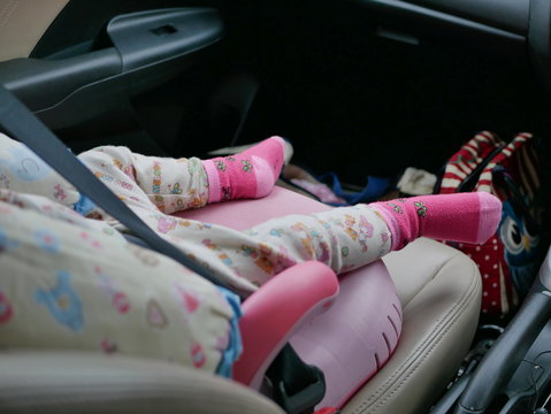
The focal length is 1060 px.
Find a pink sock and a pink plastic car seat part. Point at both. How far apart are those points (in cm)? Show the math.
Pink sock: at (442, 217), depth ≈ 139.9 cm
Pink plastic car seat part: at (338, 326), depth ≈ 122.0 cm
Difference across the image ≈ 19.1 cm
Depth difference = 139.9 - 122.0 = 17.9 cm
Distance = √(difference across the image² + depth difference²) = √(19.1² + 17.9²) = 26.2 cm
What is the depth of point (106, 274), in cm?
98.5
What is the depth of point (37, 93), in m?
1.534
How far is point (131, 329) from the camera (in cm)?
98.5
